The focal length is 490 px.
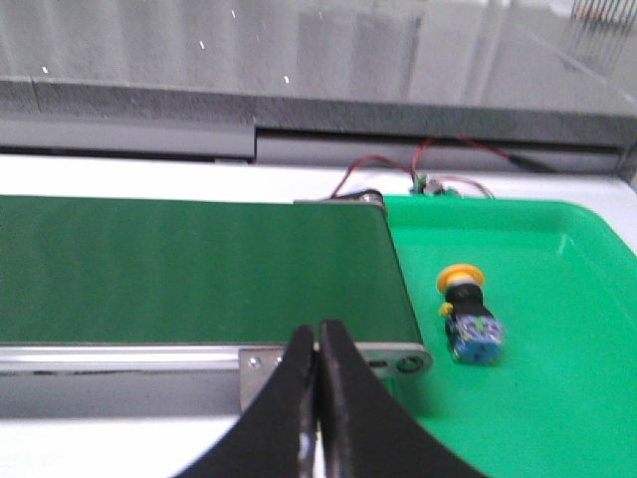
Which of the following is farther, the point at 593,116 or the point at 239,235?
the point at 593,116

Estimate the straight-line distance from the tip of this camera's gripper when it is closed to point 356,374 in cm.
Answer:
3.1

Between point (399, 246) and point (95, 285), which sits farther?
point (399, 246)

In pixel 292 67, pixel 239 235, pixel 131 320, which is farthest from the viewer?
pixel 292 67

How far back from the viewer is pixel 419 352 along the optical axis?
0.959 ft

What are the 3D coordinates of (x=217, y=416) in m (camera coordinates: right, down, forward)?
(-0.064, 0.123, 0.321)

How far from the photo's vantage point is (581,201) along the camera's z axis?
0.574m

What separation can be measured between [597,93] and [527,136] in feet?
0.441

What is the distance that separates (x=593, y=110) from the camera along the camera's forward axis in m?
0.570

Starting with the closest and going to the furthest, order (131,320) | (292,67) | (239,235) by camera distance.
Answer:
(131,320), (239,235), (292,67)

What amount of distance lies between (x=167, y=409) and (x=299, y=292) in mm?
112

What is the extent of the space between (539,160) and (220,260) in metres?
0.451

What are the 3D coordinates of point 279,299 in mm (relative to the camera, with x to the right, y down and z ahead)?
(-23, 47, 318)

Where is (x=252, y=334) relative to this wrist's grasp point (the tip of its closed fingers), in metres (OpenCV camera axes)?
(-0.041, 0.032, 0.177)

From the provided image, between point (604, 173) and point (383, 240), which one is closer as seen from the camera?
point (383, 240)

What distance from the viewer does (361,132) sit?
0.564 metres

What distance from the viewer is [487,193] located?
55.6 cm

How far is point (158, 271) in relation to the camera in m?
0.330

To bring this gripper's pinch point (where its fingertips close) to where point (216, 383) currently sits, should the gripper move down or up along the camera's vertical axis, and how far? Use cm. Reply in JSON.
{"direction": "down", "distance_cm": 6.5}

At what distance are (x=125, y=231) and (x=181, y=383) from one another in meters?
0.124

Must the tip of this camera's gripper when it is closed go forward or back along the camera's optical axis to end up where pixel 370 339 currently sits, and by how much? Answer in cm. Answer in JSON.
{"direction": "forward", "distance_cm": 18.0}

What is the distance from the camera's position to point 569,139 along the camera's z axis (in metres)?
0.581

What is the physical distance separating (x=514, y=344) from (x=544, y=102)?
326 mm

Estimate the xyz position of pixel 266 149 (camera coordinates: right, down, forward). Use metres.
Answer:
(-0.059, -0.093, 0.585)

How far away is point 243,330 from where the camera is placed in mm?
295

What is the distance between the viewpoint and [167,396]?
0.307 metres

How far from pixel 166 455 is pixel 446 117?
0.437m
